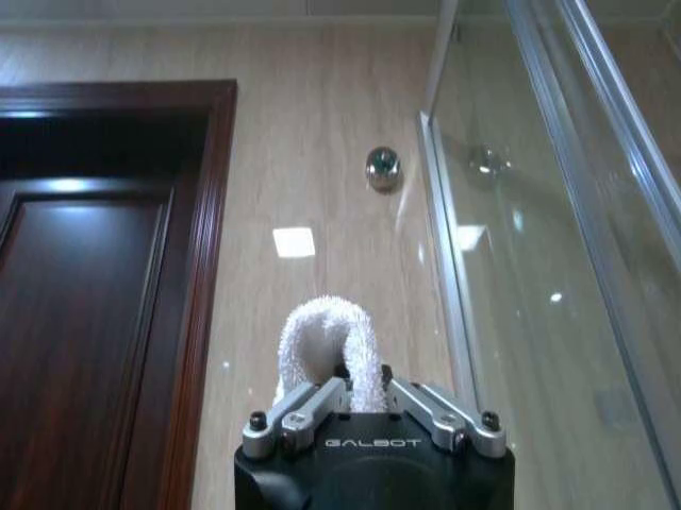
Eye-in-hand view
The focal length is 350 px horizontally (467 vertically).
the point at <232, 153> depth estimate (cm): 90.3
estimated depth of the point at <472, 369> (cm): 66.2
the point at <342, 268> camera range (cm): 78.1
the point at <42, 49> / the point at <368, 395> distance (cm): 140.2
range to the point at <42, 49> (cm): 105.3
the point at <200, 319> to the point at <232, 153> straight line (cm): 35.5
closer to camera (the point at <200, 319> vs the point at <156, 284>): point at <200, 319>
